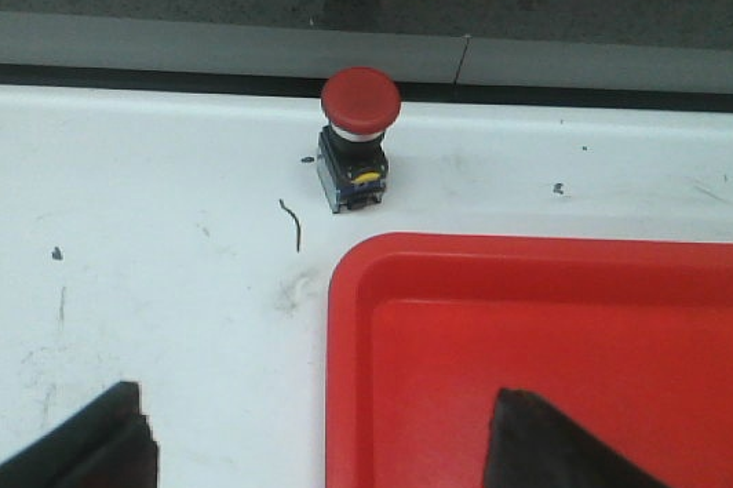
- Horizontal direction for moving the red cap seen at <358, 98> to the red tray seen at <642, 337>? (left/right)
= right
- Does the red cap seen at <358, 98> measure more than 7 cm in width? (Y/N)
= N
- Direction in the image for moving the red cap seen at <358, 98> to the red tray seen at <642, 337>? Answer up or down.
= down
